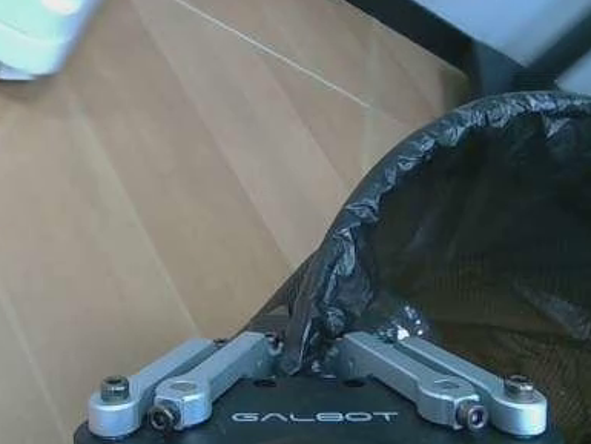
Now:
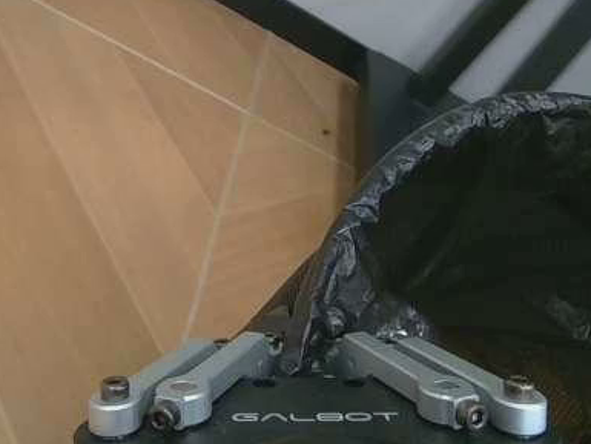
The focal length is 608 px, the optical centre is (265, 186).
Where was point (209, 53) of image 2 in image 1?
[329, 46]
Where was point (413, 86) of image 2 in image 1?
[517, 79]
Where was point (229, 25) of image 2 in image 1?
[342, 15]
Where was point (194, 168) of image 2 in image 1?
[335, 166]
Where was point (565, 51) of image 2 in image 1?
out of view
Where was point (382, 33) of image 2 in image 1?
[487, 23]
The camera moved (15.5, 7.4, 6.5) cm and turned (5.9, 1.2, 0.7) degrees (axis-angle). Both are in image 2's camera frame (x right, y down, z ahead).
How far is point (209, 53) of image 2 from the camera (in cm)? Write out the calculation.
Match in image 1: (329, 46)
Lens distortion: small
Corrected for the turn = (329, 46) rotated by (-5.9, -1.2, -0.7) degrees = (314, 110)
Disparity in x = 314 - 209 = 105 px
Pixels from centre = 314 - 265 = 49 px
Depth = (focal length * move right - pixels from centre * move ahead) / disparity = (608 * 15.5 - 49 * 6.5) / 105 = (9424 - 318.5) / 105 = 9105.5 / 105 = 86.7 cm
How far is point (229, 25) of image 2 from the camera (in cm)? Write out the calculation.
Match in image 1: (342, 15)
Lens distortion: small
Corrected for the turn = (342, 15) rotated by (-5.9, -1.2, -0.7) degrees = (326, 80)
Disparity in x = 326 - 229 = 97 px
Pixels from centre = 326 - 265 = 61 px
Depth = (focal length * move right - pixels from centre * move ahead) / disparity = (608 * 15.5 - 61 * 6.5) / 97 = (9424 - 396.5) / 97 = 9027.5 / 97 = 93.1 cm
